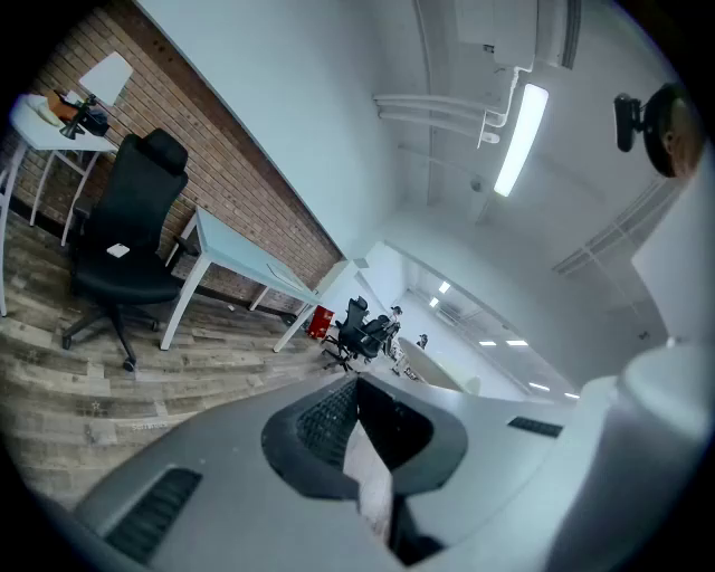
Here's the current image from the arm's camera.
Question: Is the distance from the camera to the point at (263, 182) smaller than the distance from the camera to the point at (402, 149)?
Answer: yep

Question: Tell me the distance from the camera to the point at (465, 229). (in metres) Use a full sentence.
Answer: The point at (465, 229) has a depth from the camera of 2.69m.

Question: Tell me how far into the scene the point at (412, 222) sits, measured from the camera. (in metres) Use a full sentence.
Answer: The point at (412, 222) is at a depth of 3.05m.

Question: So is the point at (346, 181) further from the camera than 4m, would you say?
Answer: nope

Question: Range to the point at (250, 301) (metres)? Use a full sentence.
Answer: The point at (250, 301) has a depth from the camera of 2.10m.

